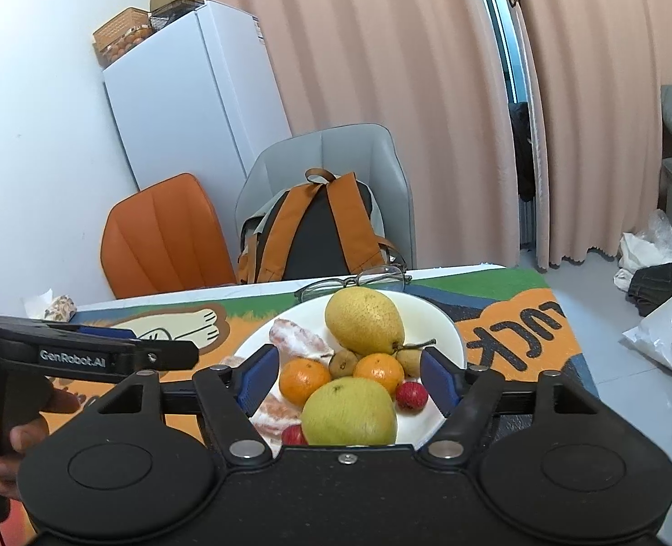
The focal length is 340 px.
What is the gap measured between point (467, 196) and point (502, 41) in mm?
770

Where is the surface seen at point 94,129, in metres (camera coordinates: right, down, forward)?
(-0.908, -0.531, 0.941)

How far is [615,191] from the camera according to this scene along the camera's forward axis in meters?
1.17

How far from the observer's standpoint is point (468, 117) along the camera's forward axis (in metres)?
1.21

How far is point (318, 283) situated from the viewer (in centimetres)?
43.6

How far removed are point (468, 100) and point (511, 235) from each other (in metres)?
0.65

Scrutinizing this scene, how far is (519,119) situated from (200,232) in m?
1.40

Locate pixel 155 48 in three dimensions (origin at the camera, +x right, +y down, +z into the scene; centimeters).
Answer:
(-62.8, -76.6, 84.6)

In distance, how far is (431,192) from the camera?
140.8 cm

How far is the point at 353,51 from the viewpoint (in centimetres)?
117.6

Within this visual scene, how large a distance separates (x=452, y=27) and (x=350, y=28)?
41.8cm

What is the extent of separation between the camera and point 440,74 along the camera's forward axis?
1136 mm

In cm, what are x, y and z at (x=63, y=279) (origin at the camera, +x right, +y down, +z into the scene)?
(-87.9, 2.3, 82.4)

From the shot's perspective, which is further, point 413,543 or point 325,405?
point 325,405

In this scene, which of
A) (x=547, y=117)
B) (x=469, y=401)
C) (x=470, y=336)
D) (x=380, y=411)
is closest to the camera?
(x=469, y=401)

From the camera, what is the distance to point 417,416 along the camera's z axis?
0.748 feet

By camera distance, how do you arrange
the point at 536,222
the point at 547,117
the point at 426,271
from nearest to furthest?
the point at 426,271
the point at 547,117
the point at 536,222

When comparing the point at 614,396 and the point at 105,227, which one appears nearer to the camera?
the point at 614,396

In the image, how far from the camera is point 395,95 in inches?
48.86

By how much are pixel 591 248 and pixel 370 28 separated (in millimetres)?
1560

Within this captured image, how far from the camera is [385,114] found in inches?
50.90

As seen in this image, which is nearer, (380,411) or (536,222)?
(380,411)

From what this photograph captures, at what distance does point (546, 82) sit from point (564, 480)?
1506 mm
